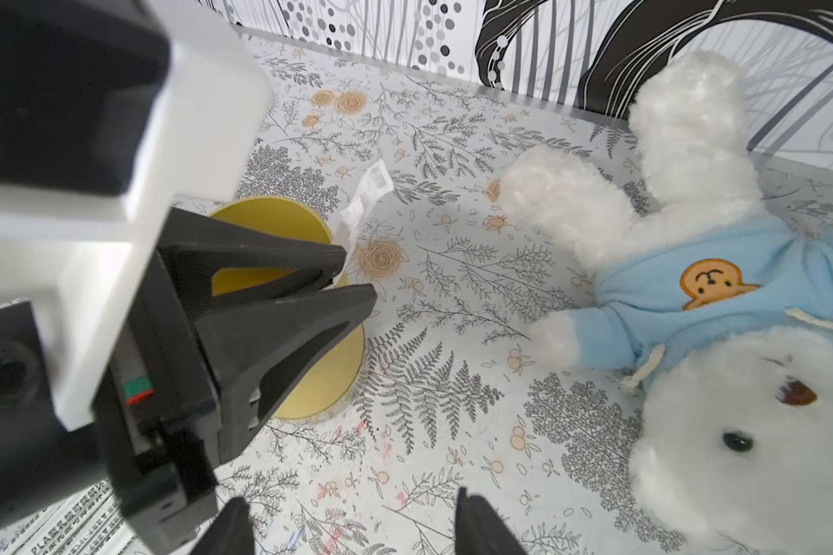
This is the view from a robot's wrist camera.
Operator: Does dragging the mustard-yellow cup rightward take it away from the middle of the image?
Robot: no
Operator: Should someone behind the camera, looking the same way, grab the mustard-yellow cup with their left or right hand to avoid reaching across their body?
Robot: left
